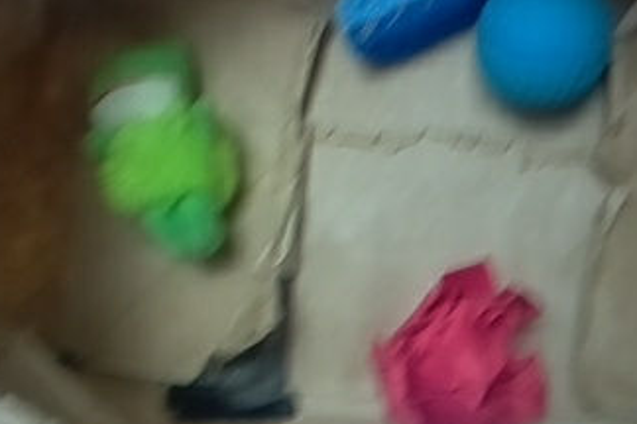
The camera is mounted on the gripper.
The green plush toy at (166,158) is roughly 46 mm across.
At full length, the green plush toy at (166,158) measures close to 75 mm.
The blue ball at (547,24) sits 179 mm from the camera.
